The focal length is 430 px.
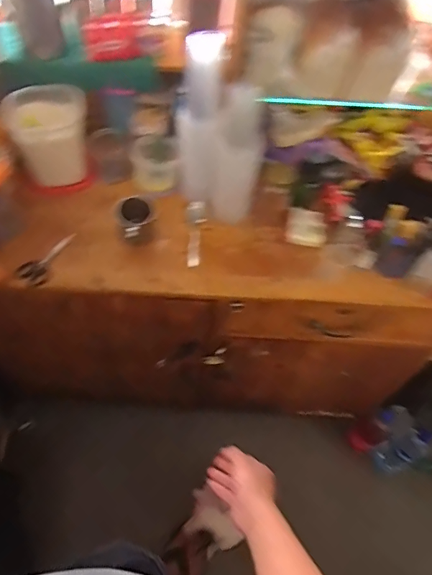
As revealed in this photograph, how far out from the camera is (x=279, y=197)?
942 millimetres

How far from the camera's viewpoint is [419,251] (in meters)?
0.838

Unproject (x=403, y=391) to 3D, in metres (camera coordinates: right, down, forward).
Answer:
(0.565, 0.311, 1.395)

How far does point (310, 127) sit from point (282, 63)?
0.244 meters

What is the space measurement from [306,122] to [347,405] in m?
0.849

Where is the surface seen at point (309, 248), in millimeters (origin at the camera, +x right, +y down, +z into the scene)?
(195, -85, 922)

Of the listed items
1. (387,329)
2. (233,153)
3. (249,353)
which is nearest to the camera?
(233,153)

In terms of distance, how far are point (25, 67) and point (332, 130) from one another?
731mm

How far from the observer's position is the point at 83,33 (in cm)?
88.9

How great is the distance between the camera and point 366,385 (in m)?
1.224

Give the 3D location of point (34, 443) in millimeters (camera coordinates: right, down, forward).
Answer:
(-464, 397, 1089)

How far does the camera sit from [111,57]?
0.941 m

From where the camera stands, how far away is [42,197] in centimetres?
100.7

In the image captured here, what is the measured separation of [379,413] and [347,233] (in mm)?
756

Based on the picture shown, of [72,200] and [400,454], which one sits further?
[400,454]

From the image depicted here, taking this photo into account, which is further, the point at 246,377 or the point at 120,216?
the point at 246,377

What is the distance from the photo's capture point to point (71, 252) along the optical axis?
0.908 metres

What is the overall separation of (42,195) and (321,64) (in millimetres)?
687

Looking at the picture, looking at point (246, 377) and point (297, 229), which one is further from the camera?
point (246, 377)

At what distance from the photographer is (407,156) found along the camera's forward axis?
0.920 metres

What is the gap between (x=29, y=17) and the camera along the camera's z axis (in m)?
0.869

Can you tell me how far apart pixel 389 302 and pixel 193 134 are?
1.730 ft

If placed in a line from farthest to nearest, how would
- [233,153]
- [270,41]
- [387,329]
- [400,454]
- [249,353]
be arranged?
[400,454]
[249,353]
[387,329]
[233,153]
[270,41]
